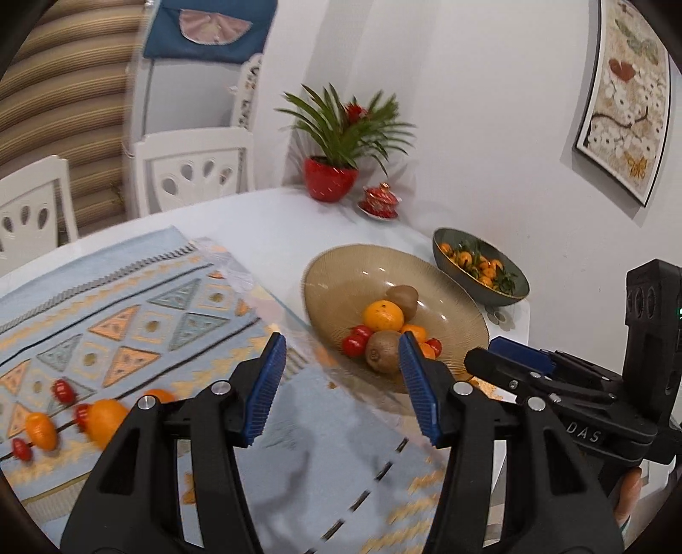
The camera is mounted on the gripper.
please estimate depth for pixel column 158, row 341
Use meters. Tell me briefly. About 0.248 m.
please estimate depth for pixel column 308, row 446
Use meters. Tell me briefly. About 0.213 m.
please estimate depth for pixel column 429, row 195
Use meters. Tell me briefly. About 0.698 m.
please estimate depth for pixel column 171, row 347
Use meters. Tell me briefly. About 0.250 m.
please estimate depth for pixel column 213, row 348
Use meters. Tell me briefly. About 0.271 m.
